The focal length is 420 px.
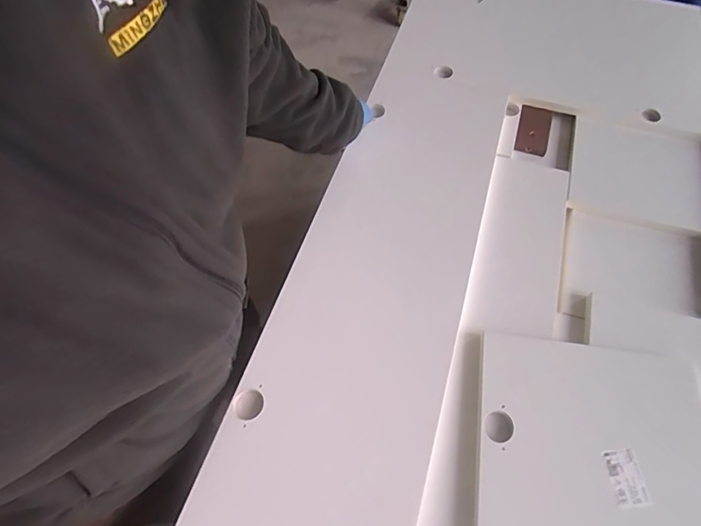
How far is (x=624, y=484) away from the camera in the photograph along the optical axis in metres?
0.45

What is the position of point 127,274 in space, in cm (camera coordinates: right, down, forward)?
(-10.7, 0.5, 21.6)

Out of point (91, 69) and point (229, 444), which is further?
point (229, 444)

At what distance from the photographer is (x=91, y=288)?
0.20m

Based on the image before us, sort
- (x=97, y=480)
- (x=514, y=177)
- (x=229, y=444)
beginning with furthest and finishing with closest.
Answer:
(x=514, y=177), (x=229, y=444), (x=97, y=480)

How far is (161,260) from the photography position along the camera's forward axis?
0.770 feet

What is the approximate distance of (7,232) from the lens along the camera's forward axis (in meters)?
0.17

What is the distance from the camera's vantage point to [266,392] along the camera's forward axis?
21.45 inches

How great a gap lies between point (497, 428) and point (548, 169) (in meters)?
0.45

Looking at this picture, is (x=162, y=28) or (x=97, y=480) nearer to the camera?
(x=162, y=28)

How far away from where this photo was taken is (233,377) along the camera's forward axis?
1.751 feet

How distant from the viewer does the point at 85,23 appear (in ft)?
0.66

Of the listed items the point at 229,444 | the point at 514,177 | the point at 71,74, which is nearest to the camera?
the point at 71,74

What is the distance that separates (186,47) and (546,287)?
1.787 feet

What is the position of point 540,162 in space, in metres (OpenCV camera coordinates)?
(0.338, -0.179, 0.712)

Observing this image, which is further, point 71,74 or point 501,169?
point 501,169

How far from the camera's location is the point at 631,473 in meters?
0.45

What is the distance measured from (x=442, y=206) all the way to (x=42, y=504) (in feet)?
2.00

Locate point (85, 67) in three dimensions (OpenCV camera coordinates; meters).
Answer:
(-0.119, -0.089, 0.205)

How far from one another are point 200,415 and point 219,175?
1.067 feet

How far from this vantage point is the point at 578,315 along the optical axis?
58.2 centimetres

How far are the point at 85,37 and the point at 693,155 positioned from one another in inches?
35.46

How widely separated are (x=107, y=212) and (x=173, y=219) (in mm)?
37
